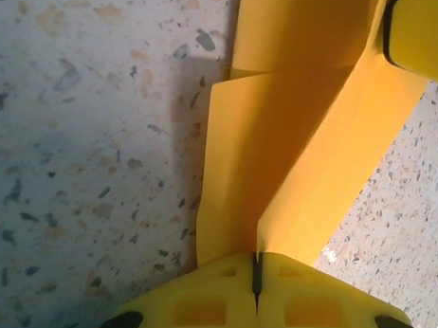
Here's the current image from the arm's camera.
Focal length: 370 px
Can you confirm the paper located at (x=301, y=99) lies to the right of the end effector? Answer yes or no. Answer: yes
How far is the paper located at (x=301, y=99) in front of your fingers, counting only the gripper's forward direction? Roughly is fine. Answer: 2 centimeters
